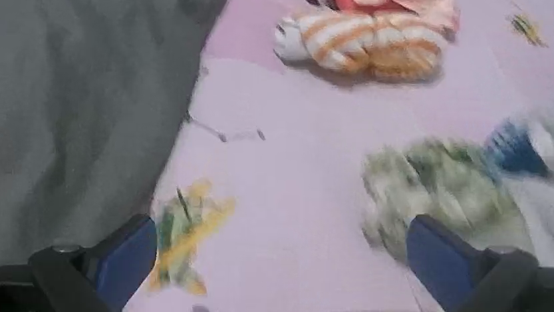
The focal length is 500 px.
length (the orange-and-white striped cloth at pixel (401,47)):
129 millimetres
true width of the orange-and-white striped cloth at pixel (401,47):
44 millimetres
